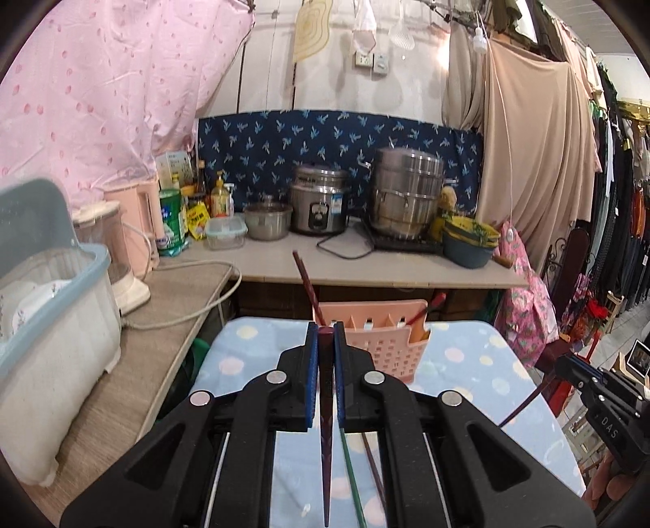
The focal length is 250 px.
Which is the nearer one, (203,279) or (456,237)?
(203,279)

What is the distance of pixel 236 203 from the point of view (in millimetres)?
1208

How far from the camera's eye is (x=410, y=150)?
77.2cm

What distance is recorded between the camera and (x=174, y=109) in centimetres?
73.7

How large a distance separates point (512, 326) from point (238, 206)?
1.420 m

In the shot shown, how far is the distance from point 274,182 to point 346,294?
68.4 cm

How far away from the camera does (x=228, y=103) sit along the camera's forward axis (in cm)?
103.0

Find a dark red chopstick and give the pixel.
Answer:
[326, 427]

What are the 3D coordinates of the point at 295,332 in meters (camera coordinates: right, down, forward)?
(-0.066, 0.150, 0.523)

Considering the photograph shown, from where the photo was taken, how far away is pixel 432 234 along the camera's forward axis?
1007 millimetres

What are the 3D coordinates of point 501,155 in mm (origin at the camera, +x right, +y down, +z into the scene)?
(878, -541, 938)

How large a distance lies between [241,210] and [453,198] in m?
1.027

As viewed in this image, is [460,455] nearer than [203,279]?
Yes

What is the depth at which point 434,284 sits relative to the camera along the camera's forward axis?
0.708 m

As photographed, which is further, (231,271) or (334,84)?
(334,84)

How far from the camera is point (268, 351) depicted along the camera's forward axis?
46.7 cm

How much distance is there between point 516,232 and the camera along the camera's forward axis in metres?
1.008

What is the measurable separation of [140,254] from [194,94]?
0.750 m
